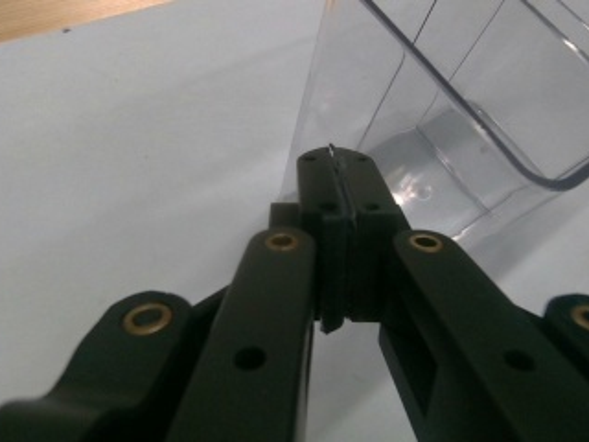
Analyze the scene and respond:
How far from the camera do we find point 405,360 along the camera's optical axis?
3.09 inches

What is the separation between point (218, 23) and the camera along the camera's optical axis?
0.205 m

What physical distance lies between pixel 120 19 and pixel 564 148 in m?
0.241

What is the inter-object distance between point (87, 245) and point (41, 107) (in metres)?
0.067

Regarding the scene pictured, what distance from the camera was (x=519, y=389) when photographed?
4.9 cm

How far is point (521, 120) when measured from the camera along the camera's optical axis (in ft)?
0.724

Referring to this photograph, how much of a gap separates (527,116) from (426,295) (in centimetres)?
20.1

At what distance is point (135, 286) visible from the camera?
14.3 cm

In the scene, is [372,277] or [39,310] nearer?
[372,277]

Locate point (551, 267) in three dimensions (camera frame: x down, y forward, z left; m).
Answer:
(0.021, 0.173, -0.114)

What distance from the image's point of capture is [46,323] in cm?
13.3

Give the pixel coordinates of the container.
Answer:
(485, 102)

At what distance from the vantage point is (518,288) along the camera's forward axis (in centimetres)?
16.6

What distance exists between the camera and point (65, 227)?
0.485ft

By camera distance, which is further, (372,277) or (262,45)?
(262,45)

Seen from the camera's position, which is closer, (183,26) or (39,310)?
(39,310)

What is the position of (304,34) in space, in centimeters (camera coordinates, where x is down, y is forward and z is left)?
(-9.9, 21.1, -0.5)

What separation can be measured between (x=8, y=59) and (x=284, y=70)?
0.399 ft
